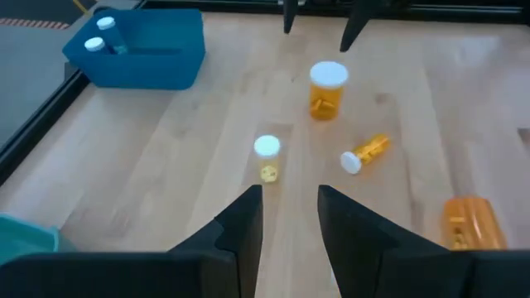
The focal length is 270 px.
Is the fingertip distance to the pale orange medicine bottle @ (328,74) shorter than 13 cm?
no
